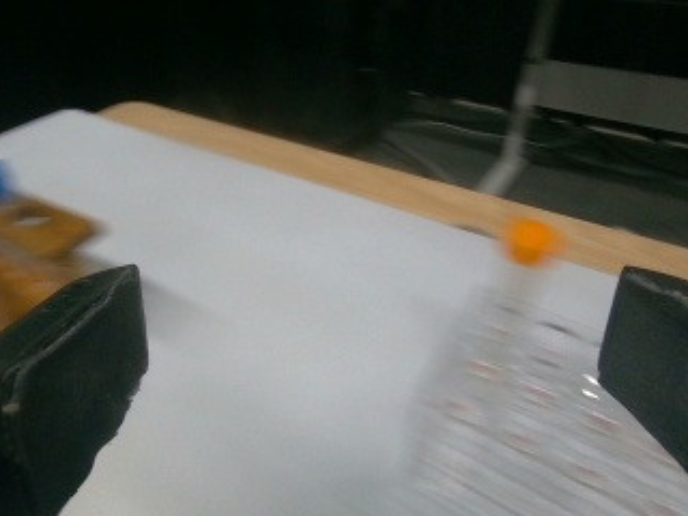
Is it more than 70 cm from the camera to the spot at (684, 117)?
yes

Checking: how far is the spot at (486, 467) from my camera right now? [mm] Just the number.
239

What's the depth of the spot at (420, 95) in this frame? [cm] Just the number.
222.8

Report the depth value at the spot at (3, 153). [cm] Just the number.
51.2

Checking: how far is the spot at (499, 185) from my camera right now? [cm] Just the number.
160.9

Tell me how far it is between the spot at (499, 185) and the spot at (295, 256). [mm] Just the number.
1380

